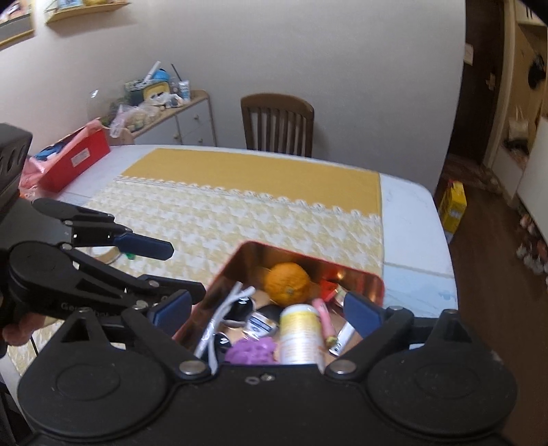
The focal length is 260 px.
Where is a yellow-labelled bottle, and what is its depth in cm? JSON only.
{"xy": [299, 335], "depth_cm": 23.7}
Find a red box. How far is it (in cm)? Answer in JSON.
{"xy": [73, 161], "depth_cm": 66.5}
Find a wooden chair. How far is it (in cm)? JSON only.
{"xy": [277, 125], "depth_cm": 121.4}
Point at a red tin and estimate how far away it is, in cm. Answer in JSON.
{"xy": [373, 280], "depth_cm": 27.3}
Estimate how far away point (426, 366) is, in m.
0.05
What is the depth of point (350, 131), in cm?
115.1
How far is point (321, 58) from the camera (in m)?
0.95
